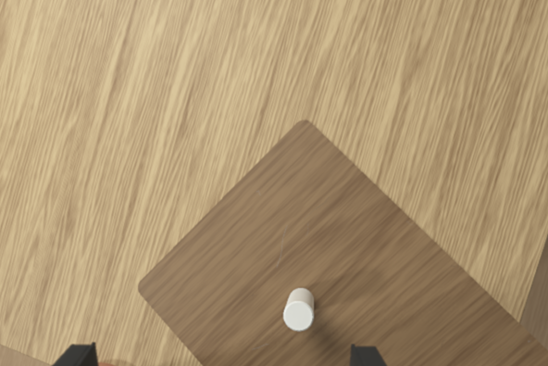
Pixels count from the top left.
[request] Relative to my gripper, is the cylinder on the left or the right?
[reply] right
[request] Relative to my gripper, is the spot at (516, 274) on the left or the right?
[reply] right
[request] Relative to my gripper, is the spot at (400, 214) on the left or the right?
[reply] right
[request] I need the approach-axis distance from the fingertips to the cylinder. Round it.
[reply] around 8in
